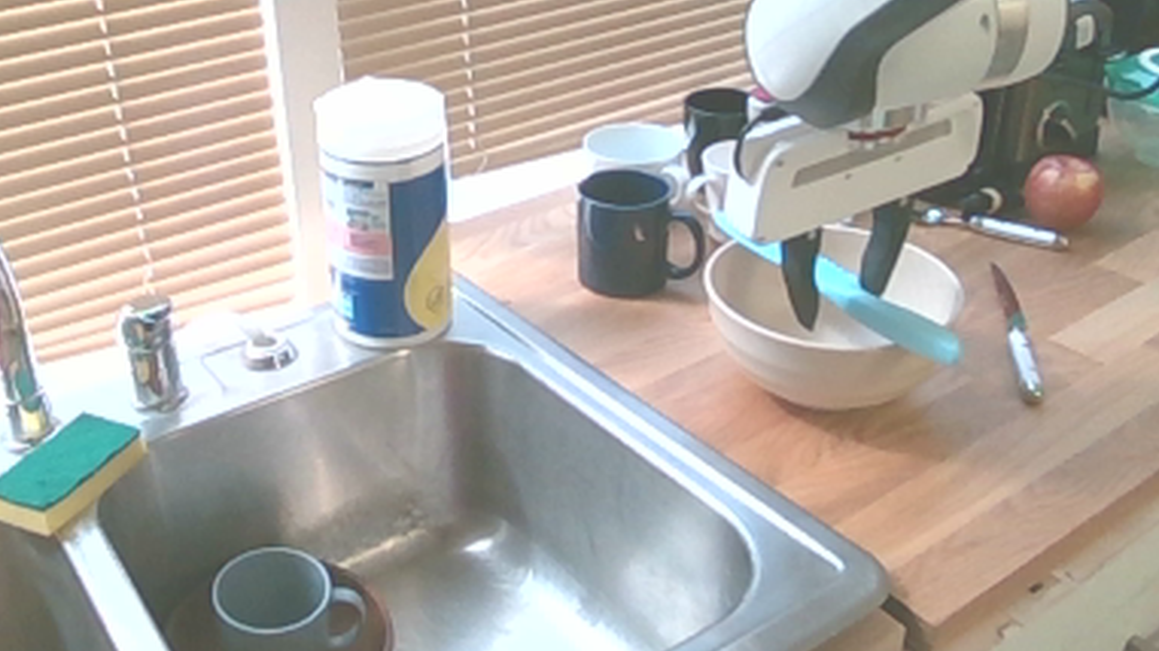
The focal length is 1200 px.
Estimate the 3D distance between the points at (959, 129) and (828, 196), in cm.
11.5
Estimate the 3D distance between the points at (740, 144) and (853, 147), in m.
0.09
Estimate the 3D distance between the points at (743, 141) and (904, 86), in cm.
14.5
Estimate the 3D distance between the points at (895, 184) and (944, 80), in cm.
19.9
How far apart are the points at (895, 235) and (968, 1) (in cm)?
34.9
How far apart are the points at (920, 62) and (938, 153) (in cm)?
23.1
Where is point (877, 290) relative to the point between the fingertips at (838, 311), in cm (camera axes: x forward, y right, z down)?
0.5, 3.1, -1.5
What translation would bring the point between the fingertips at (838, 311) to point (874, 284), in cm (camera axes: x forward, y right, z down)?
0.6, 3.0, -2.0
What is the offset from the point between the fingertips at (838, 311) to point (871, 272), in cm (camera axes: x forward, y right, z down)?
0.6, 2.7, -2.9
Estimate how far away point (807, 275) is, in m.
0.85
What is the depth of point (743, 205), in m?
0.80
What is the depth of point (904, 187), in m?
0.84
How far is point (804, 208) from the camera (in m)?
0.81
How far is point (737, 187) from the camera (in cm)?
79.8
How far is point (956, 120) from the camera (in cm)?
83.5
